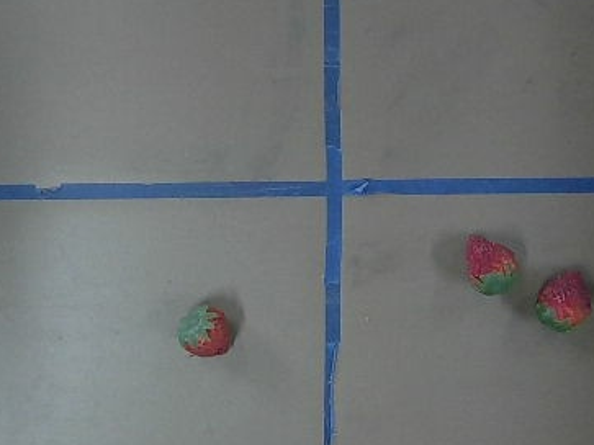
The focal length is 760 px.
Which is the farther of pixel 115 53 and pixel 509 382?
pixel 509 382

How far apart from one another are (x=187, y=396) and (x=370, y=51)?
24.9 cm

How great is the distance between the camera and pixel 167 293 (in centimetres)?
48.4

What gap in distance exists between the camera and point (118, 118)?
1.538ft

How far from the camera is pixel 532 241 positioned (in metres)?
0.49

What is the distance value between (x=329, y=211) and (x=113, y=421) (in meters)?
0.20

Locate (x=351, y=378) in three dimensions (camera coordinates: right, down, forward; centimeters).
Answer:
(3.5, 10.1, 49.4)

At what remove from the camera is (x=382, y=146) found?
476mm

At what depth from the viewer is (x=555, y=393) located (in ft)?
1.64

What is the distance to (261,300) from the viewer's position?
486mm

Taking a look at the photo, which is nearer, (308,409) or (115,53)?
(115,53)

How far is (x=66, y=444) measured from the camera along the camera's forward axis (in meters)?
0.49

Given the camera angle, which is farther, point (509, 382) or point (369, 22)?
point (509, 382)

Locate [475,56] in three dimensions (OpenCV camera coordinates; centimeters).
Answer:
(11.0, -10.2, 47.0)

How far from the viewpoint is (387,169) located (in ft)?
1.57

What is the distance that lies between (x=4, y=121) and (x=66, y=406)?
187 mm

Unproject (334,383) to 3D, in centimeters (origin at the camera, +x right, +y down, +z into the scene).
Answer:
(2.4, 10.5, 49.5)

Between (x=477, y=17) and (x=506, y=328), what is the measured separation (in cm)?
19.7

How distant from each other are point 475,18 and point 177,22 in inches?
7.17

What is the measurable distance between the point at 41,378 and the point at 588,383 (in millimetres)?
355

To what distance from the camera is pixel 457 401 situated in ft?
1.64
